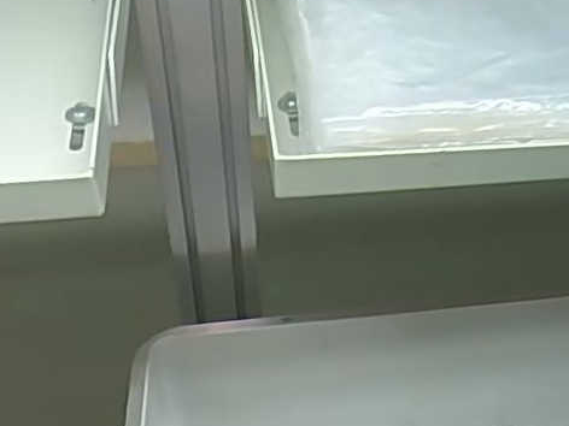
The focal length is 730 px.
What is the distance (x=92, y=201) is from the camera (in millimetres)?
395

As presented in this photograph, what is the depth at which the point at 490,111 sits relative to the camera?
1.238 ft

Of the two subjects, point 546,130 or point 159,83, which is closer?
point 546,130

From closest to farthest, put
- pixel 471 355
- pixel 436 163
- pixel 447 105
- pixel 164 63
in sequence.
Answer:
pixel 447 105
pixel 436 163
pixel 164 63
pixel 471 355

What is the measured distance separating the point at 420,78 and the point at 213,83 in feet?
0.940

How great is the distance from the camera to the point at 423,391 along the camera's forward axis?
0.857m

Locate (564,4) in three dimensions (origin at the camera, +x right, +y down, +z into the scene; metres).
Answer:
(0.205, -0.154, 0.512)

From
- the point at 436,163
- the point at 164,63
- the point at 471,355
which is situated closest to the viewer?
the point at 436,163

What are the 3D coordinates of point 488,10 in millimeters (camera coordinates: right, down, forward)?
(138, -138, 482)

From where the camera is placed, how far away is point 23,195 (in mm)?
397

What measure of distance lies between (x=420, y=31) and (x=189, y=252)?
37.1cm

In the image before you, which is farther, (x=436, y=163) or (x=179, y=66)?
(x=179, y=66)

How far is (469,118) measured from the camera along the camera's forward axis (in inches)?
14.89

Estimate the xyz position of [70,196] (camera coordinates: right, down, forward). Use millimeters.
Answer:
(-105, -8, 393)

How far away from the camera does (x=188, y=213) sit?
2.312 feet

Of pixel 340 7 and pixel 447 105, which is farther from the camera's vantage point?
pixel 340 7

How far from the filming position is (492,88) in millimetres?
383

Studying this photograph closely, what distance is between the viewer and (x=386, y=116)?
372 millimetres

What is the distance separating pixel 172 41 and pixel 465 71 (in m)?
0.294

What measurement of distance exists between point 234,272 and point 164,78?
21.4cm

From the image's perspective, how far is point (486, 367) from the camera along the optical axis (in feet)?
2.822

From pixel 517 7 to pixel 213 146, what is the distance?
0.296 m

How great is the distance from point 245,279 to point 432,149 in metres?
0.392
